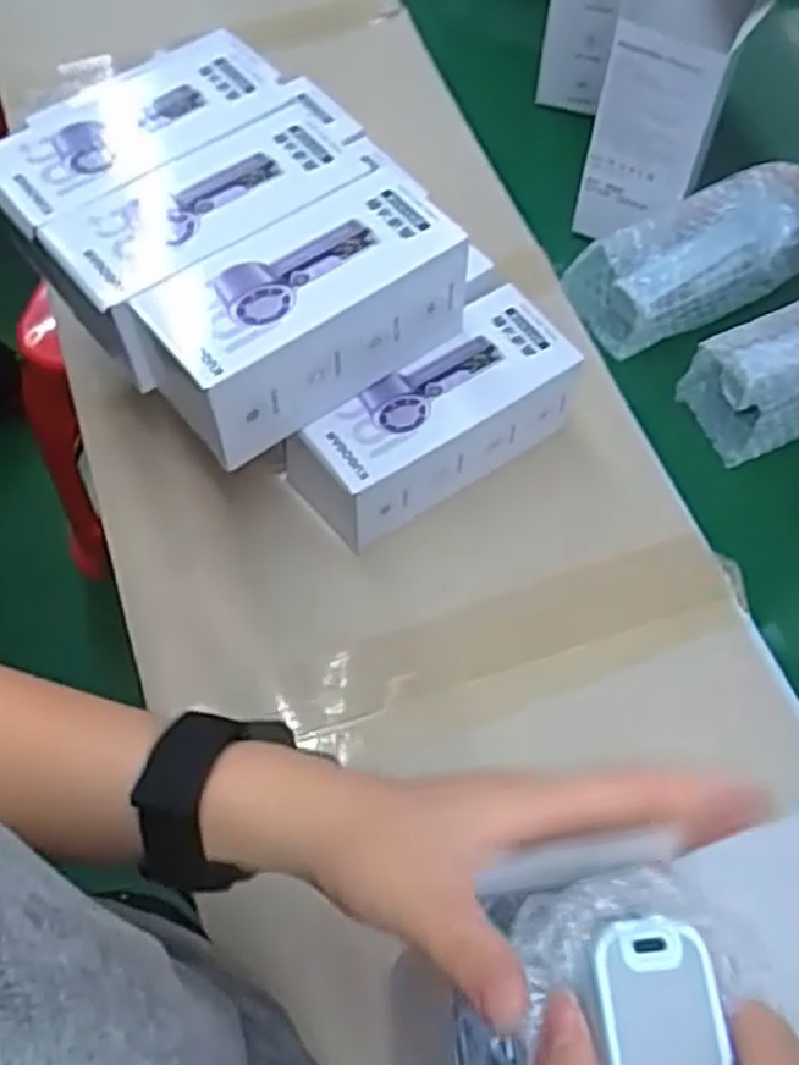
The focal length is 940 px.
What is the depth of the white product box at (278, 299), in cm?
50.5
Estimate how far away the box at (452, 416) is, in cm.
55.7
